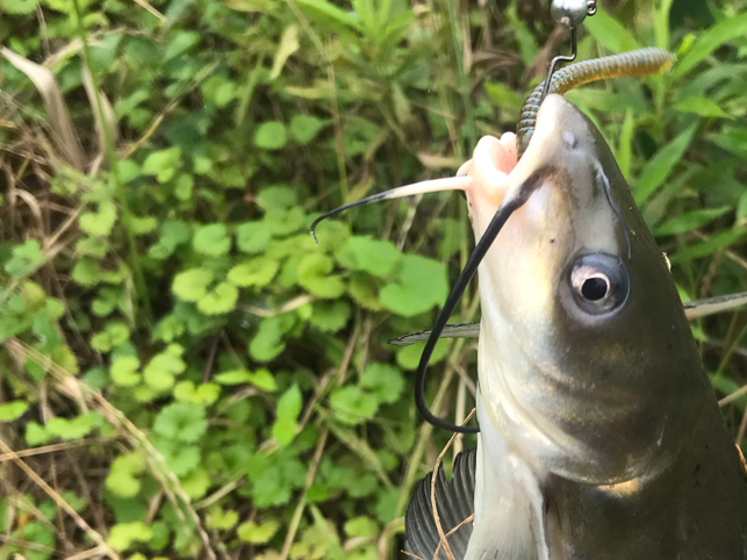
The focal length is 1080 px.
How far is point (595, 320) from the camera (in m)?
0.232
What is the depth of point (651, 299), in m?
0.239
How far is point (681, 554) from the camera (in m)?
0.251
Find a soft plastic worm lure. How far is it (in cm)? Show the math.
Position in the image: (587, 76)
Edges: (519, 114), (670, 51)
Span in pixels = √((670 - 519)² + (114 - 51)²) = 164 px
Actual span ≈ 3.2 cm
Depth = focal length × actual span / span in pixels = 1080 × 3.2 / 164 = 21.1 cm
